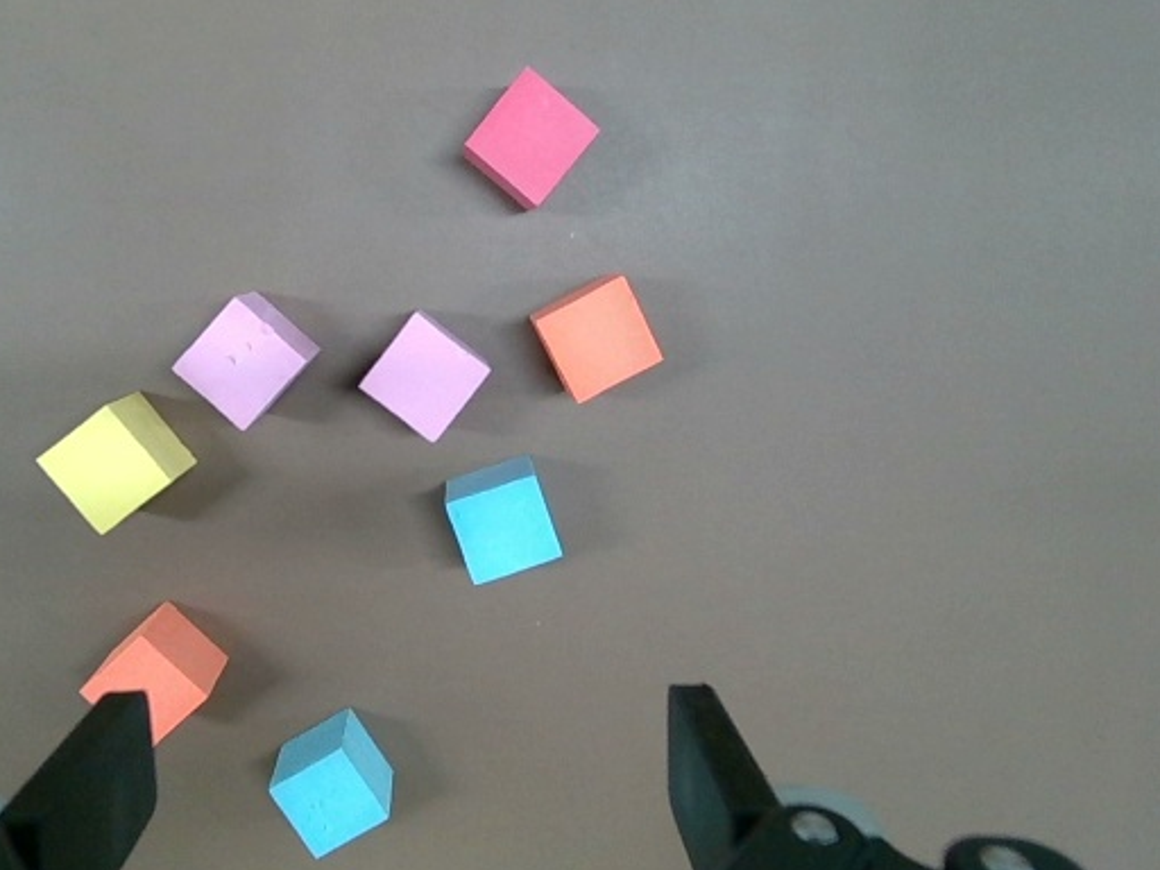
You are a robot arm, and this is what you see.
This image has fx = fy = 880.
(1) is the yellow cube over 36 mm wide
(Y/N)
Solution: Y
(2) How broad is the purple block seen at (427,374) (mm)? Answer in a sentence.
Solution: Side to side, the width of the purple block seen at (427,374) is about 59 mm.
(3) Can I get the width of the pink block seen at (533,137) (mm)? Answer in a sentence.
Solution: The pink block seen at (533,137) is roughly 57 mm across.
